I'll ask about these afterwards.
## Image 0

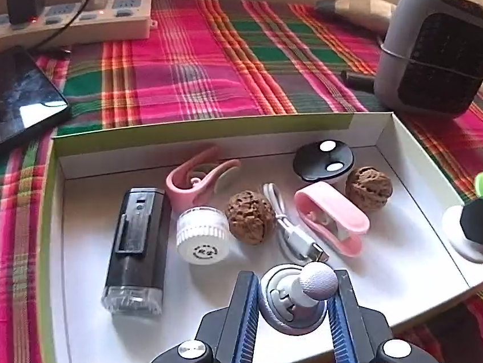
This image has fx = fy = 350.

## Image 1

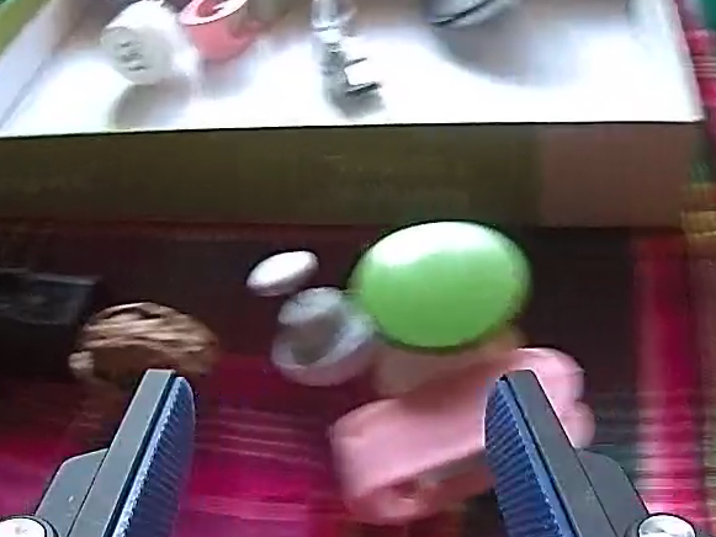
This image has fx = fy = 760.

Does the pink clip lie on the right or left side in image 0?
Right.

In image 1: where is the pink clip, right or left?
Left.

